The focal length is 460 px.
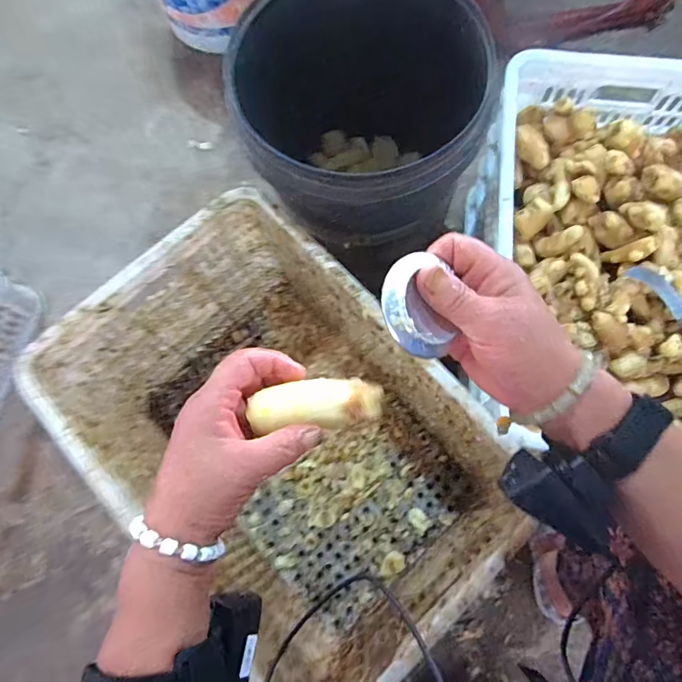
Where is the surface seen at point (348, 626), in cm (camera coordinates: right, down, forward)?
(1.4, 42.6, 65.7)

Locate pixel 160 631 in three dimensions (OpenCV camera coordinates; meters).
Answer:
(-0.097, 0.158, 0.246)

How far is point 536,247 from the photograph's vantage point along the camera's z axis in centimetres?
64.2

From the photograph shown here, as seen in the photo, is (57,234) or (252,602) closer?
(252,602)

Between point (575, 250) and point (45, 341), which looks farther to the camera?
point (575, 250)

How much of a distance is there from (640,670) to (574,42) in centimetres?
114.1

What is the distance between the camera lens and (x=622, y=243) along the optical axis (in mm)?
585

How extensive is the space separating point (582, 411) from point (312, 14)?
65.1cm

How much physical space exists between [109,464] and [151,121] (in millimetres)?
746

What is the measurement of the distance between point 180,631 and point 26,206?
96.5cm

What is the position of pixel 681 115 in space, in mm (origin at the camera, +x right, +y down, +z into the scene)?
(491, -322, 646)

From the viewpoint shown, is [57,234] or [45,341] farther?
[57,234]

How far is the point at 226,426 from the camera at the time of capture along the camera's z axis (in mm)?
280

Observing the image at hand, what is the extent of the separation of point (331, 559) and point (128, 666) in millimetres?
501

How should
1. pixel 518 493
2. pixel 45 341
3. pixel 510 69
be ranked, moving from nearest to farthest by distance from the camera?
pixel 518 493 → pixel 45 341 → pixel 510 69

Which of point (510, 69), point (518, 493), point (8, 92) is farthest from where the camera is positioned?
point (8, 92)

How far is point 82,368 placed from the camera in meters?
0.62

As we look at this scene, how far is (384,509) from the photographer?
0.71 metres

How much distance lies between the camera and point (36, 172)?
3.154 ft

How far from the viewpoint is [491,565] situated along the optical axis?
43.4 cm

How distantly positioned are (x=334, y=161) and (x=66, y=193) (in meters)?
0.55

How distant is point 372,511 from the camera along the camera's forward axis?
2.327 ft

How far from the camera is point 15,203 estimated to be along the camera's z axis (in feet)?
3.12
